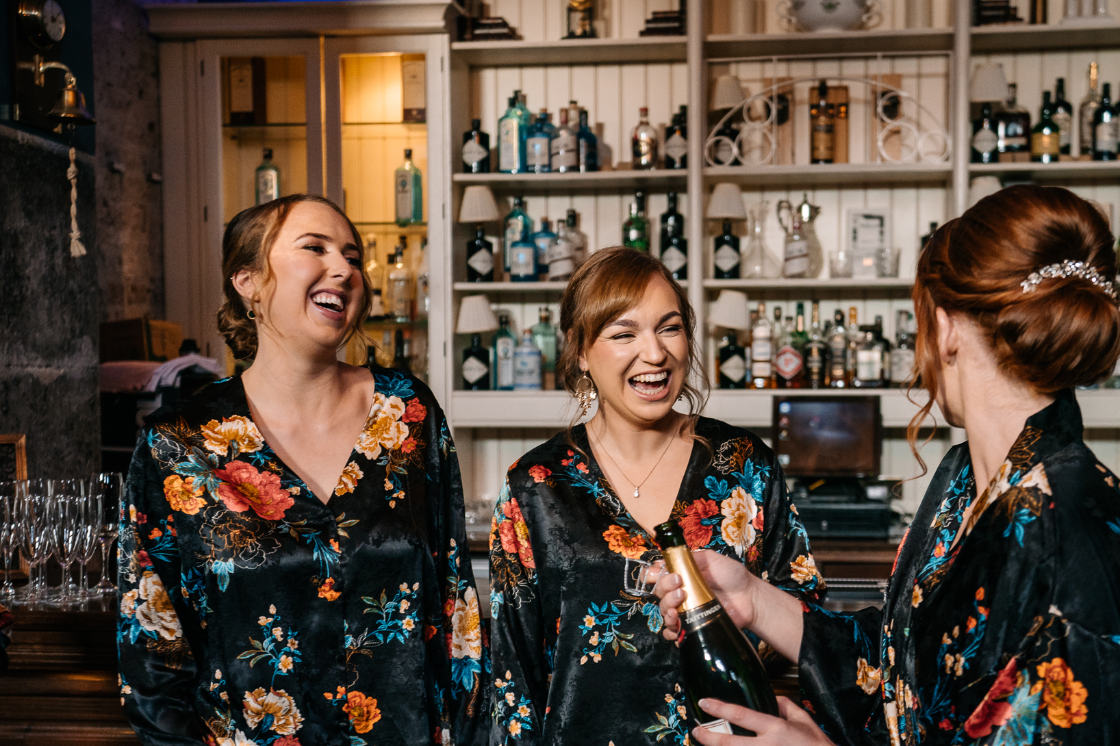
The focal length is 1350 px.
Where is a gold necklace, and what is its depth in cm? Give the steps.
Location: (650, 470)
Endpoints: (617, 468), (674, 441)
Size in pixels = √((674 - 617)² + (468 - 441)²) = 63 px
Physical size ≈ 9.1 cm
Depth = focal length · physical size / size in pixels = 1350 · 9.1 / 63 = 195.0 cm
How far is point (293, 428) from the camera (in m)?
1.931
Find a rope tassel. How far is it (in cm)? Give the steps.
Location: (72, 208)
Endpoints: (71, 147), (77, 258)
Size in pixels = √((77 - 71)² + (258 - 147)²) = 111 px
Physical size ≈ 24.3 cm
Depth = focal length · physical size / size in pixels = 1350 · 24.3 / 111 = 295.5 cm
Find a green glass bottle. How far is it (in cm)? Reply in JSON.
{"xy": [714, 647], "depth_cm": 170.6}
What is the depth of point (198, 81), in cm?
405.1
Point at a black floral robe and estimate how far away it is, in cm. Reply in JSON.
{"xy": [300, 616], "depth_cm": 184.5}
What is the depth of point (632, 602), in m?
1.828
